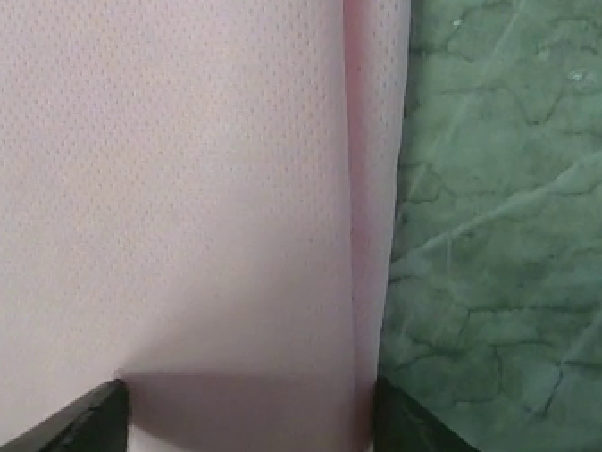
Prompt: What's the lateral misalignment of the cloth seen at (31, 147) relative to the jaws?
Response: Left: 4.3 centimetres

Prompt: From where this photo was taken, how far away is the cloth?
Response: 13.9 centimetres

